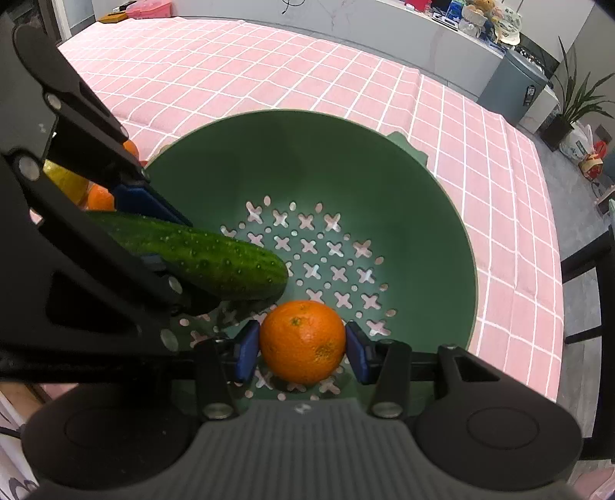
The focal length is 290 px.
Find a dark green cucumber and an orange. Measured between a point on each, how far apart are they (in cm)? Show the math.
Dark green cucumber: at (233, 269), depth ≈ 14.0 cm
Orange: at (302, 334), depth ≈ 12.3 cm
Gap across the image ≈ 4.4 cm
Depth gap = 14.0 - 12.3 = 1.7 cm
Straight-line distance = √(gap across the image² + depth gap²) = √(4.4² + 1.7²) = 4.7 cm
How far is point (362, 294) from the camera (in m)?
0.21
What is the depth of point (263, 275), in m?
0.16
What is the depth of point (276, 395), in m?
0.17
